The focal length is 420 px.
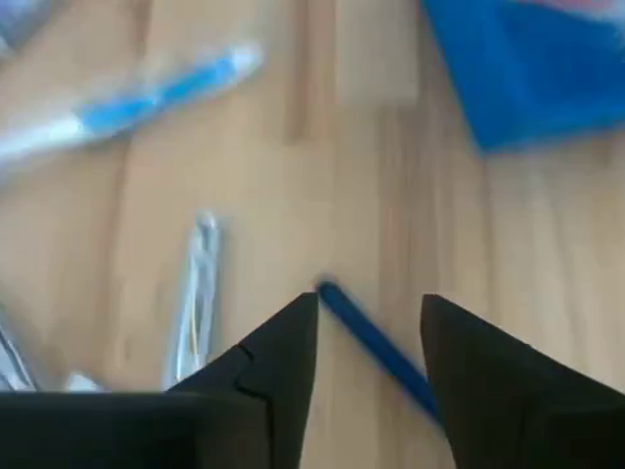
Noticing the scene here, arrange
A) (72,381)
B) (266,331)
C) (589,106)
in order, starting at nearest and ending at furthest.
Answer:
1. (266,331)
2. (589,106)
3. (72,381)

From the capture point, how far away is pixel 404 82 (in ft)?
0.682

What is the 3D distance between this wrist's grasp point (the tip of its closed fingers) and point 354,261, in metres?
0.076

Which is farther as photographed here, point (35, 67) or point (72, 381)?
point (35, 67)

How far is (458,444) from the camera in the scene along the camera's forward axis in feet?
0.263

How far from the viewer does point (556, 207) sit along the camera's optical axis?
192 mm

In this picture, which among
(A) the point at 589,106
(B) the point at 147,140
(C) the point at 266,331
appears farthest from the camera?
(B) the point at 147,140

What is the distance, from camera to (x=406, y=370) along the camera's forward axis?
0.168 meters

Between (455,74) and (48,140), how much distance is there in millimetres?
184

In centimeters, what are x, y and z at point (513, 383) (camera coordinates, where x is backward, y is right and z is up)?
(-6.1, 3.0, -2.2)

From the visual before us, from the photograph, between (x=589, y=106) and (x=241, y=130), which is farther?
(x=241, y=130)

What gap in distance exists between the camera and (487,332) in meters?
0.079

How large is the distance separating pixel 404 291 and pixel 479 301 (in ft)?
0.111

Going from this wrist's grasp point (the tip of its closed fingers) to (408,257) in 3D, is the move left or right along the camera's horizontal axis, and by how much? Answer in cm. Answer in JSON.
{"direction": "right", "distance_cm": 2.5}

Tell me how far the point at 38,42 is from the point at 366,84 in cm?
15.9

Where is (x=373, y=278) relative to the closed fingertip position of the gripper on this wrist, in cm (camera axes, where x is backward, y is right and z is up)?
(-7.4, 0.9, 0.0)

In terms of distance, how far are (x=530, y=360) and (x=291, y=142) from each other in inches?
6.00

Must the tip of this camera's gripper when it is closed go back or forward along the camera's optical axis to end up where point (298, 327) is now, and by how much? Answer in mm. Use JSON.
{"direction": "back", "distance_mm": 26}

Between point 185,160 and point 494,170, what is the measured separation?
144mm

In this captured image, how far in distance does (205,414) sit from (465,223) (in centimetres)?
17.3

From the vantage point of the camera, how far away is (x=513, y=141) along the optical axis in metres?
0.181

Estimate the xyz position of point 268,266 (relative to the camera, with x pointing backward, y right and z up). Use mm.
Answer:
(-183, -18, -14)

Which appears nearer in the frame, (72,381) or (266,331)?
(266,331)

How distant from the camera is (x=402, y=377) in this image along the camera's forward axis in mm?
167

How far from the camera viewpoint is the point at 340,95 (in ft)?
0.673

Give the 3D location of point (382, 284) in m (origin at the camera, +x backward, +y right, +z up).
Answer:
(-0.182, 0.030, -0.022)

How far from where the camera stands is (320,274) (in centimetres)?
18.2
